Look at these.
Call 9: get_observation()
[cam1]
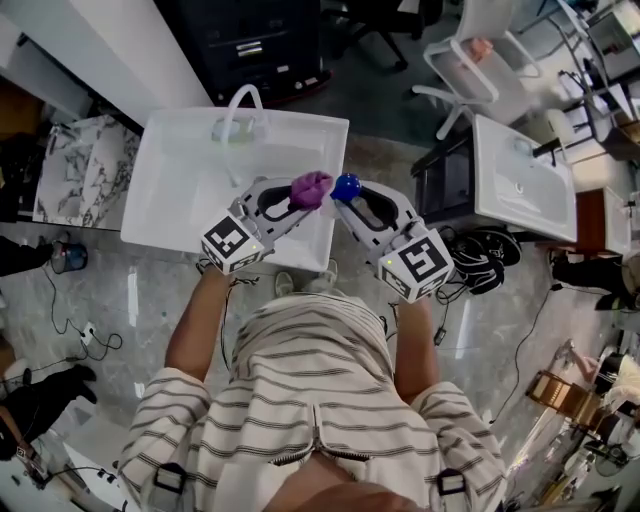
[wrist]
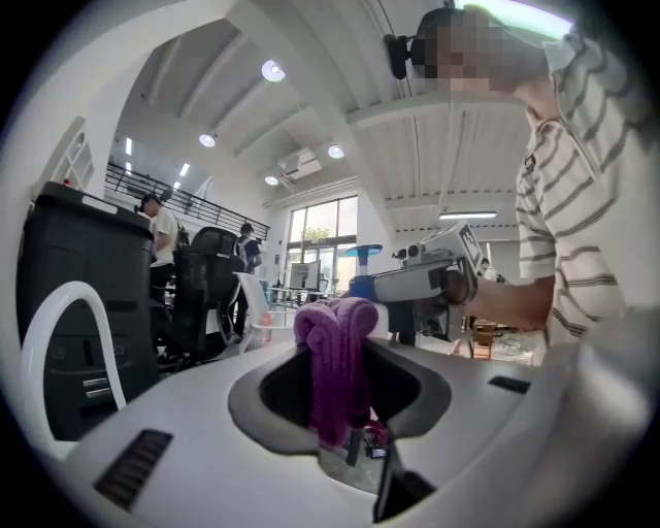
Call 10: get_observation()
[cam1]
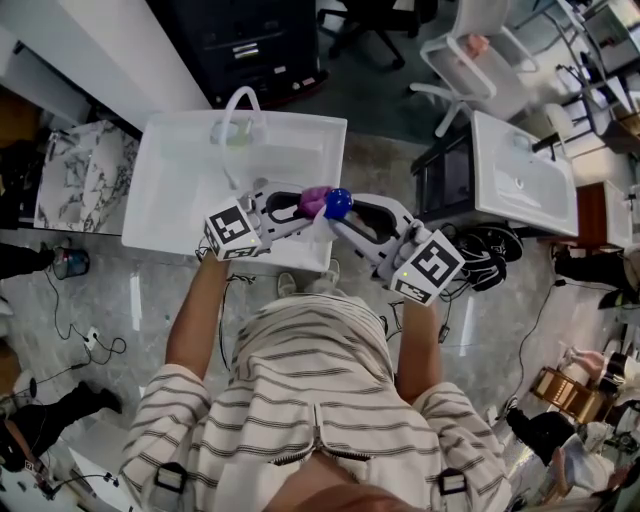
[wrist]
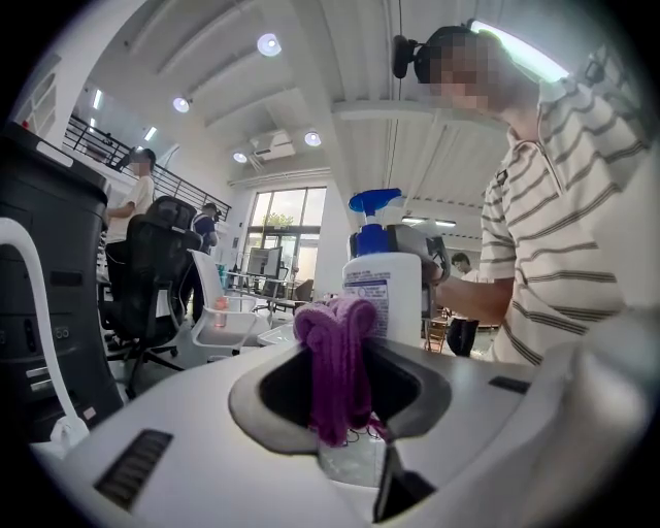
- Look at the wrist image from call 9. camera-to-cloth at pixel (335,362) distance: 0.08 meters.
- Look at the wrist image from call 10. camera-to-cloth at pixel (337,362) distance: 0.08 meters.
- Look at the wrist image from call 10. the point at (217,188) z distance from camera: 4.82 meters.
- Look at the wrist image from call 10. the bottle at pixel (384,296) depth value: 0.10 meters.
